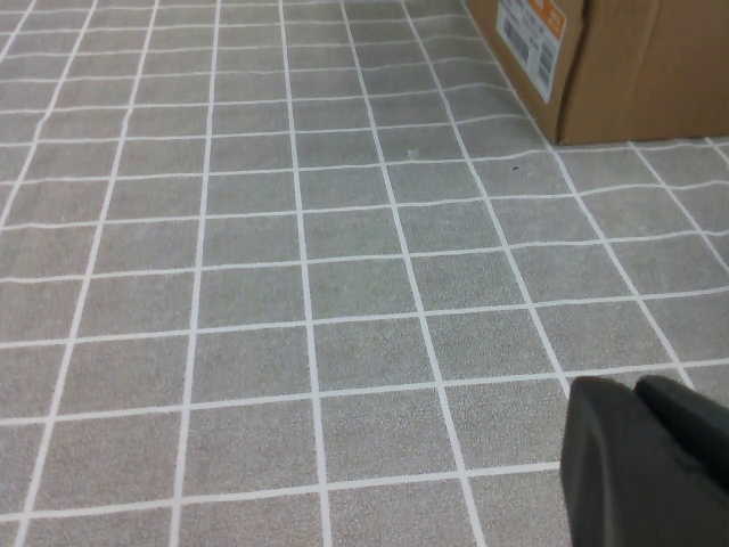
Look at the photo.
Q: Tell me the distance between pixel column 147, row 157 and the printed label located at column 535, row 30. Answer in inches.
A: approx. 9.1 inches
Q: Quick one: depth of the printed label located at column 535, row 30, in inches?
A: approx. 15.6 inches
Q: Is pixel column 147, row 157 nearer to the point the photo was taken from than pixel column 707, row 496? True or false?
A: false
